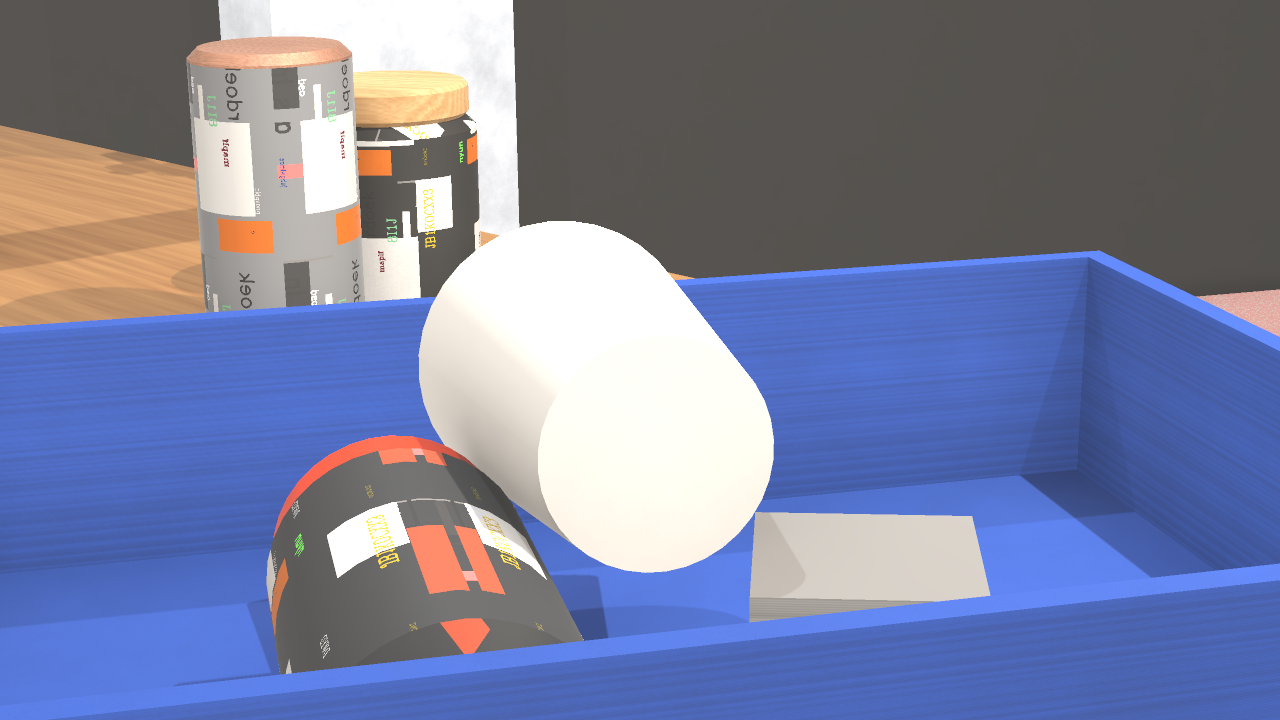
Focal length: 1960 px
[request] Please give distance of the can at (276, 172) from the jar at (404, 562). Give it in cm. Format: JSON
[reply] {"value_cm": 39.8}
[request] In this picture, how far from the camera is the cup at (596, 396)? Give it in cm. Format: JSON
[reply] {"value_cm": 43.2}
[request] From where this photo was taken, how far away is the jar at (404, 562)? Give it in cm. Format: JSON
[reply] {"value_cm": 40.7}
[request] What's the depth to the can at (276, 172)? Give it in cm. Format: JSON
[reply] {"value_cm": 77.5}
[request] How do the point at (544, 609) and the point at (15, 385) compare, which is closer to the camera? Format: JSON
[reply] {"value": "point at (544, 609)"}
